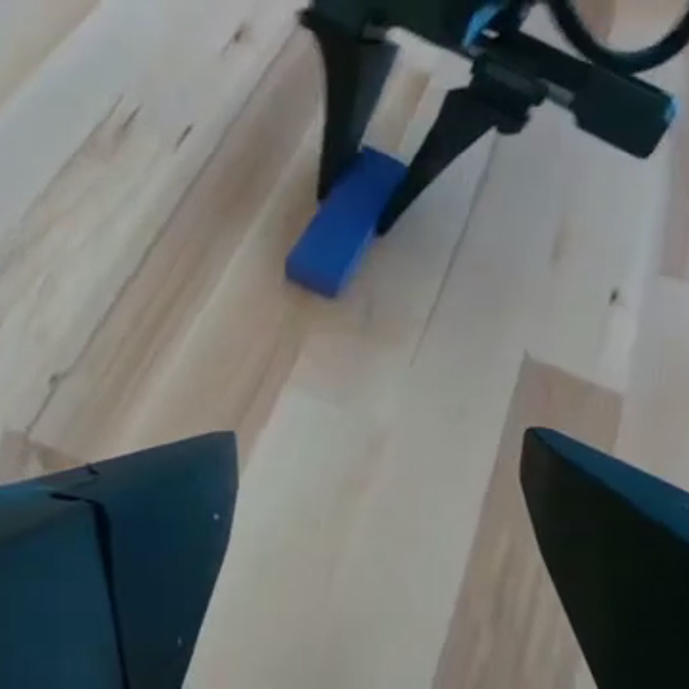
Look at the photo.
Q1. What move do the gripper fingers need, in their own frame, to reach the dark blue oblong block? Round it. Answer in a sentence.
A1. To land the fingertips on the dark blue oblong block, translate the gripper 1 cm to the left, 1 cm up and 16 cm forward.

